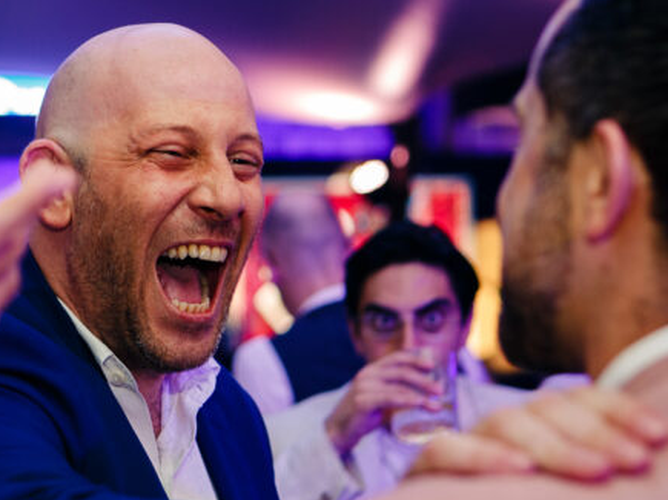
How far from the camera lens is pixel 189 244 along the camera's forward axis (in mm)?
1756

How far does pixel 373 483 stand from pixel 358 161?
7587 mm

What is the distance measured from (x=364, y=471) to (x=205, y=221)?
1583mm

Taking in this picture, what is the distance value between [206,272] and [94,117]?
14.6 inches

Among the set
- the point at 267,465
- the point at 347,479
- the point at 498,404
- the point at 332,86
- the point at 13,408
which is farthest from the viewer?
the point at 332,86

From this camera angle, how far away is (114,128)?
1.65 meters

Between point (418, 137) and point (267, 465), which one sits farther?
point (418, 137)

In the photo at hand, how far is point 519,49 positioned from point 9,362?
27.0 feet

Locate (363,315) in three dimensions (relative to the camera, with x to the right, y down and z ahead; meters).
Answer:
(0.09, 0.20, 3.42)

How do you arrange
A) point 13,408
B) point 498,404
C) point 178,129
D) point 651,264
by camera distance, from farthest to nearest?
point 498,404 > point 178,129 > point 13,408 > point 651,264

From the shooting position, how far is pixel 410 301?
3344 millimetres

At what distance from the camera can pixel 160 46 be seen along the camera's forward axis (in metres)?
1.70

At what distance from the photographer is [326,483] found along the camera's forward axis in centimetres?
269

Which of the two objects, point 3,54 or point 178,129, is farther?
point 3,54

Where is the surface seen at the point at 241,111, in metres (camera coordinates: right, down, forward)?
(-0.15, -0.22, 1.74)

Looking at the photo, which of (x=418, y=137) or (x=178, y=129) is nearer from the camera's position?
(x=178, y=129)

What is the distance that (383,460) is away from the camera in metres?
3.24

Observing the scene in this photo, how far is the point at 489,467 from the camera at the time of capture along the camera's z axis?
2.77 feet

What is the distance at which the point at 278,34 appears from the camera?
8.37 m

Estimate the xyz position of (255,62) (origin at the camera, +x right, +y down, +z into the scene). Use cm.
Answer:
(-65, -155, 901)

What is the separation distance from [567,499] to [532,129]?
0.39 meters

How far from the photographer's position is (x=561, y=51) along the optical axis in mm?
1033

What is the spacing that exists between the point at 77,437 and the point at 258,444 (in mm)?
596
